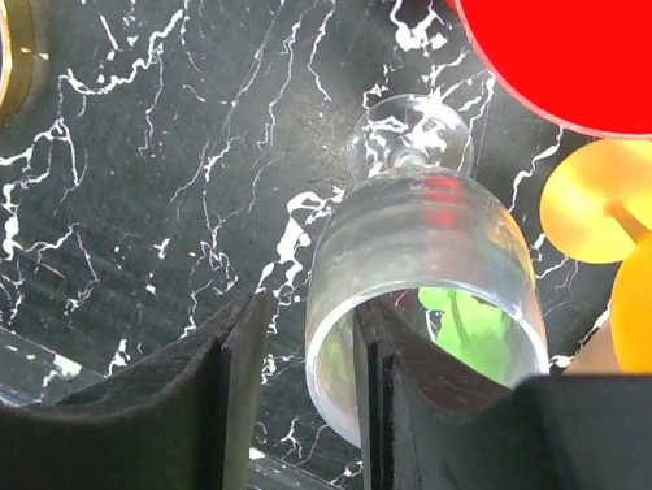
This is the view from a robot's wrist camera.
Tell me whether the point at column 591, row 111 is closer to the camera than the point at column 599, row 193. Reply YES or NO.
YES

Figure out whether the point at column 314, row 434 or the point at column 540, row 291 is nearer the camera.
The point at column 540, row 291

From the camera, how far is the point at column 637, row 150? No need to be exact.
0.26 metres

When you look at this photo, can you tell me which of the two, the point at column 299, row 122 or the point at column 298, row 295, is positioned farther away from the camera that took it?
The point at column 298, row 295

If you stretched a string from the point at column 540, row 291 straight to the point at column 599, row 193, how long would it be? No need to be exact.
0.07 metres

